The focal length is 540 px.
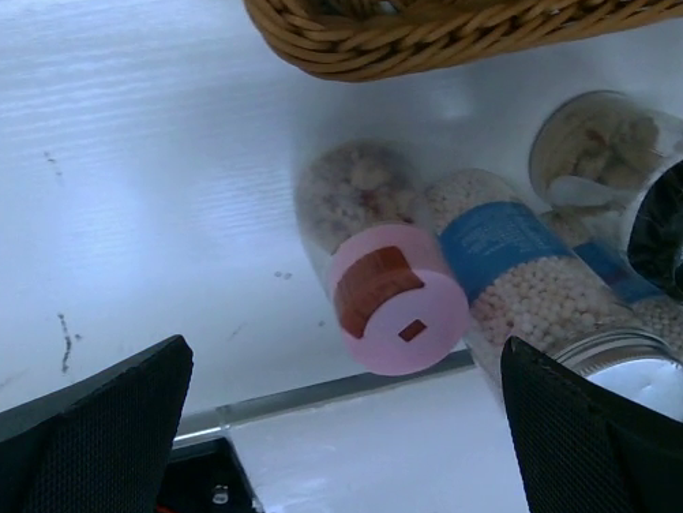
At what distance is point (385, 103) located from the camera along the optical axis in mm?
253

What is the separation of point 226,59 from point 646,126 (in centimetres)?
18.1

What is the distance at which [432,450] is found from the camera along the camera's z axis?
1.240 ft

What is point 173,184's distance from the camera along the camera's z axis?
25.8 centimetres

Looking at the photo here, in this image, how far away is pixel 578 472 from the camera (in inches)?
3.51

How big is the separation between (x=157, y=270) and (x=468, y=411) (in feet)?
0.73

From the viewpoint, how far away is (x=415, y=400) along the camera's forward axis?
1.144ft

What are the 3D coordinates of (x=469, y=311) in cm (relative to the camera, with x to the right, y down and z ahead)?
(4.9, 2.1, 20.4)

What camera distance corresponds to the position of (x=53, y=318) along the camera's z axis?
0.932 ft

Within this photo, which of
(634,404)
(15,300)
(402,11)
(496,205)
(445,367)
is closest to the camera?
(634,404)

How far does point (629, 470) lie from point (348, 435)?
0.30m

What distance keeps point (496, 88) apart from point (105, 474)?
0.23m

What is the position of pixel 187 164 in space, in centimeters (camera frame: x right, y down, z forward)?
(-7.1, -4.3, 25.4)

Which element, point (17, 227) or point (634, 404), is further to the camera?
point (17, 227)

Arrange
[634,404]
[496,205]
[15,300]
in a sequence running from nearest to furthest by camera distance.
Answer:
1. [634,404]
2. [496,205]
3. [15,300]

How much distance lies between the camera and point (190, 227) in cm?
27.0

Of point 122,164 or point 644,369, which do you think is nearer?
point 644,369

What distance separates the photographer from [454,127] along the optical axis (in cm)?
26.4

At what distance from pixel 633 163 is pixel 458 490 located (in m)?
0.30

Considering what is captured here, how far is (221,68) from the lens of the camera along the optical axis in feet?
0.77

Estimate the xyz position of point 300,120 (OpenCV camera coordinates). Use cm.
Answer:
(-1.9, -6.2, 25.1)

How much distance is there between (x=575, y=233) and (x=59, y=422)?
0.799 feet

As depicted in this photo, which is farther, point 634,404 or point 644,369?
point 644,369
